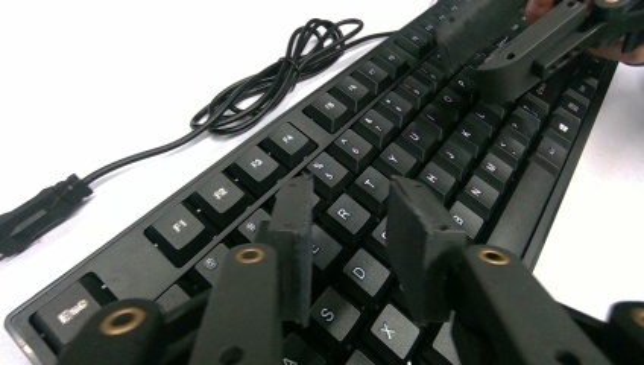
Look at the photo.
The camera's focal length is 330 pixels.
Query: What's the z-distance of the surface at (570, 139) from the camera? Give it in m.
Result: Roughly 0.180 metres from the viewpoint.
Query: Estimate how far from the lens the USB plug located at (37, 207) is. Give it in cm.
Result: Maybe 12.3 centimetres.
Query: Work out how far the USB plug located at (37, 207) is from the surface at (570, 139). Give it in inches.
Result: About 10.0 inches, straight-line.
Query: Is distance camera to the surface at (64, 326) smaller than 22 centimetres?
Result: Yes
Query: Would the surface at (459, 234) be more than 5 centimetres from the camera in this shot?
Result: Yes
